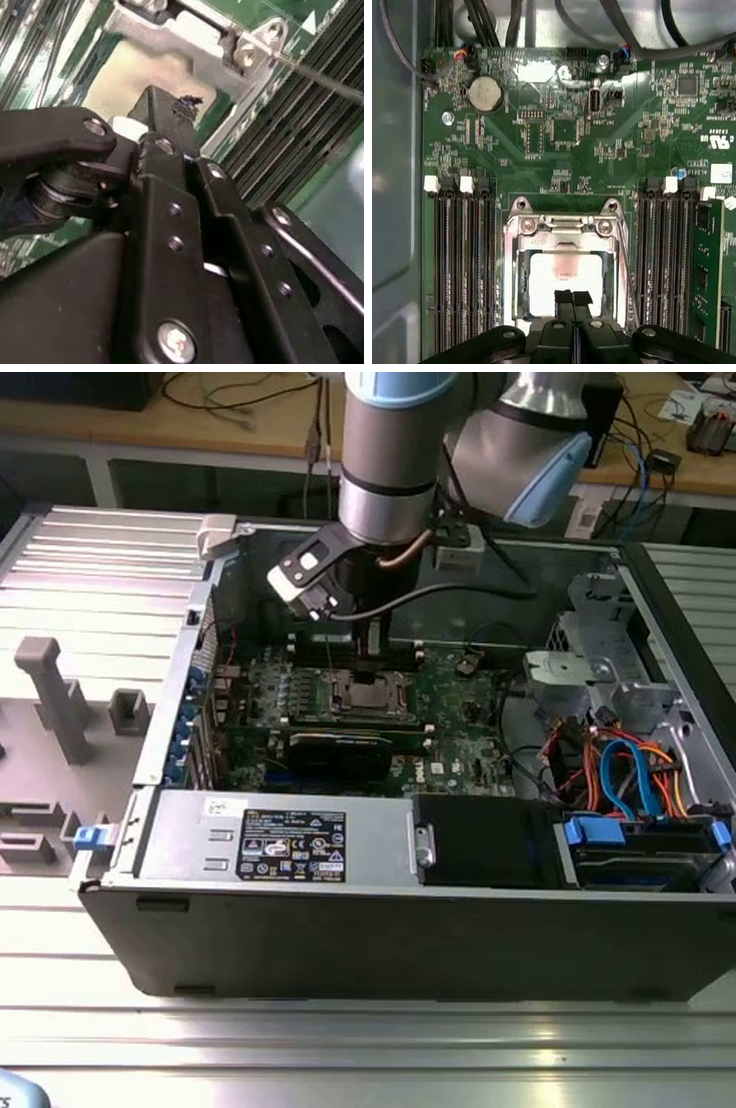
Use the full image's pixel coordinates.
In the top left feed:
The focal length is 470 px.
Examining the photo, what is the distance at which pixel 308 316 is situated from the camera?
3.39 inches

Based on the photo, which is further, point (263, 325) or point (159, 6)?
point (159, 6)

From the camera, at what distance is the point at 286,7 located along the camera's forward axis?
0.552 ft

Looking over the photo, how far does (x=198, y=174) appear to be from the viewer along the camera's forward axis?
0.126 metres

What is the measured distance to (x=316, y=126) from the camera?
19.5cm

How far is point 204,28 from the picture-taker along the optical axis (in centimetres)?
16.2

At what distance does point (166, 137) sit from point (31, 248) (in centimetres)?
11.8

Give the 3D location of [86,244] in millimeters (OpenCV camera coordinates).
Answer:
(-17, 11, 82)

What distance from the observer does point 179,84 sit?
171 mm

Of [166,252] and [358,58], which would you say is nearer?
[166,252]

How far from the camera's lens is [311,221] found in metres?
0.214

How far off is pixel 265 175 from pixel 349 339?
109 mm

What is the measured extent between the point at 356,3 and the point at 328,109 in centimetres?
4.1

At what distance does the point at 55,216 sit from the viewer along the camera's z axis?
0.345ft

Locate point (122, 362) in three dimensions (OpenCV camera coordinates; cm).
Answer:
(-0.8, 2.3, 6.2)

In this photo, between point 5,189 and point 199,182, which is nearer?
point 5,189

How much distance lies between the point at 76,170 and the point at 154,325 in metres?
0.049
